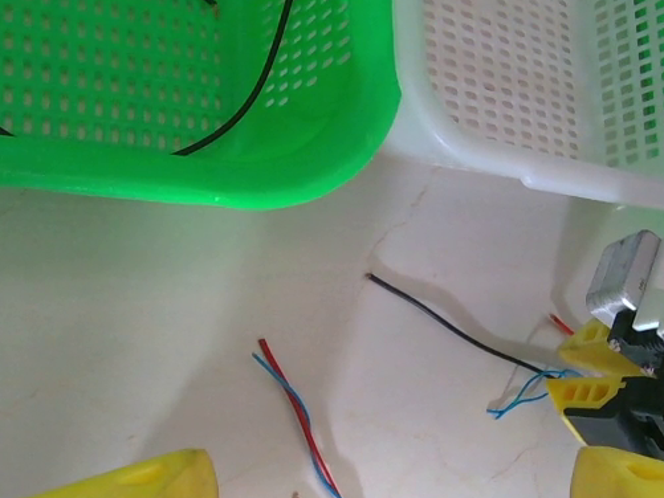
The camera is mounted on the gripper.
Q: Which half of the photo, right or left, would you crop off to keep the part of the white basket at pixel (x=601, y=82)?
A: left
Q: If I push the white basket at pixel (x=601, y=82) from its right side, will it move toward the centre or away from the centre of the photo?
A: toward the centre
